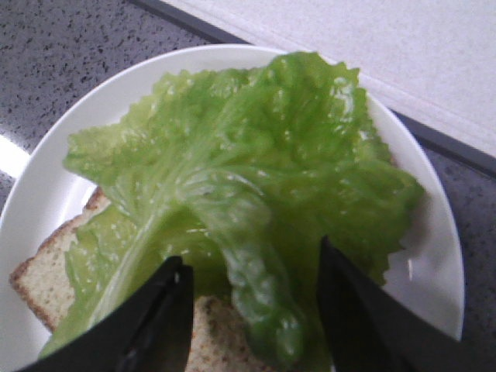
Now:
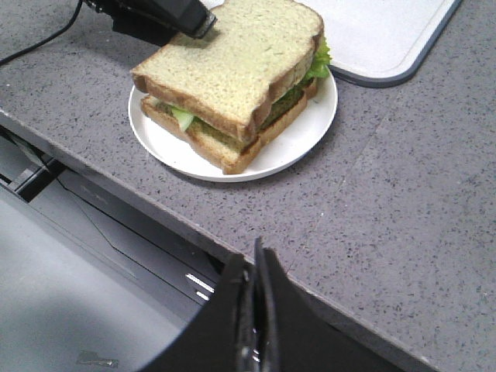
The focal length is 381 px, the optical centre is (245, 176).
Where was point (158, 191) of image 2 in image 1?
out of view
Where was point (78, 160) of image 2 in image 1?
out of view
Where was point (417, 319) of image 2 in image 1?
out of view
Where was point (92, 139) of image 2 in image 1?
out of view
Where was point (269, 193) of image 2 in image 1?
out of view
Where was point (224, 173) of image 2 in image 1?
out of view
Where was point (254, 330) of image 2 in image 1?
on the gripper
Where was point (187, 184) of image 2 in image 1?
out of view
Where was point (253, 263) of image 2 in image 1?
on the gripper
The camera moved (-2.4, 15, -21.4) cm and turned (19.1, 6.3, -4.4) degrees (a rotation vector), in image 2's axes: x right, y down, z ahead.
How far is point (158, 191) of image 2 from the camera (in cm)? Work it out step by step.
Match in image 1: out of view, so can't triangulate
Depth ≈ 30.8 cm
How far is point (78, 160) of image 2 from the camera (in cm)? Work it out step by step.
Match in image 1: out of view, so can't triangulate
Depth ≈ 33.4 cm
